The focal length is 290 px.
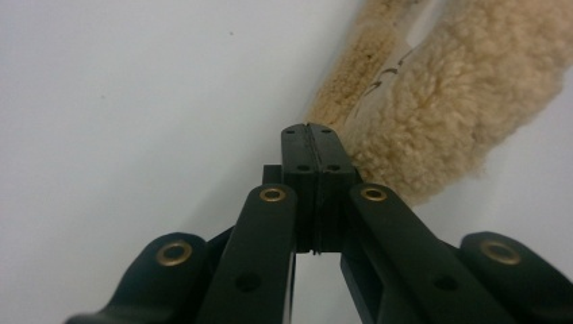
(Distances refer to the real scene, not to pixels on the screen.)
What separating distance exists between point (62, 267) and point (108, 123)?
0.270 ft

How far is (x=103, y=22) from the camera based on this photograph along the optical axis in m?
0.206

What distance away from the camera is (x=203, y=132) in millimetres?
179

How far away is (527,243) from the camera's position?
17.1cm

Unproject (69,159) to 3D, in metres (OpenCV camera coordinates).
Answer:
(-0.123, -0.001, 0.165)

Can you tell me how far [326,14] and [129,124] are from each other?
0.167m

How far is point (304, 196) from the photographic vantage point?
3.54 inches

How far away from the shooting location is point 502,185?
0.185 meters

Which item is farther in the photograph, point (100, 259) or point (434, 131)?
point (100, 259)

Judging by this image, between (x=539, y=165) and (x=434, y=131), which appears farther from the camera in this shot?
(x=539, y=165)

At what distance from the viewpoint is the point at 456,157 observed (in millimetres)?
109

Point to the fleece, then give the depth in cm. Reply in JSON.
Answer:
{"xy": [438, 101], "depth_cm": 10.2}

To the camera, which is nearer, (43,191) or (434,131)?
(434,131)

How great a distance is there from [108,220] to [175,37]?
13.2cm

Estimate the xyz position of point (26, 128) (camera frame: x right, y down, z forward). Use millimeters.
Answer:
(-151, -19, 169)

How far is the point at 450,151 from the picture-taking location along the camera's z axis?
0.351 feet

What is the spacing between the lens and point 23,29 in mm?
197
